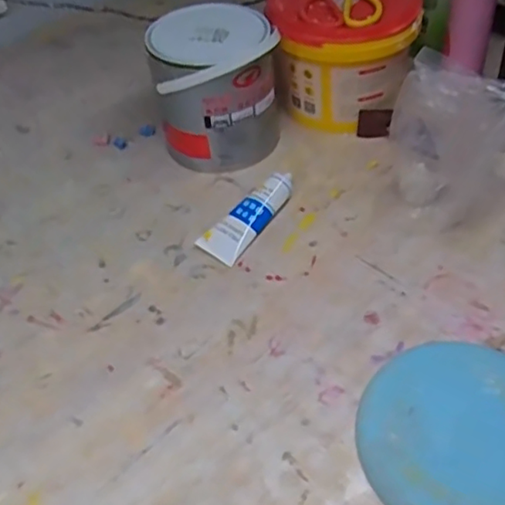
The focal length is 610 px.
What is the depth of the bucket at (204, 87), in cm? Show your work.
Edges: (211, 3), (211, 172)
Physical size ~ 22.0 cm
Size in pixels = 172 - 3 = 169 px
Distance = focal length * physical size / size in pixels = 610 * 22.0 / 169 = 79.4 cm
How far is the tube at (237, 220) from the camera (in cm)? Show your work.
Edges: (291, 175), (210, 256)
Physical size ~ 13.6 cm
Size in pixels = sqrt((291 - 210)**2 + (256 - 175)**2) = 115 px
Distance = focal length * physical size / size in pixels = 610 * 13.6 / 115 = 72.1 cm
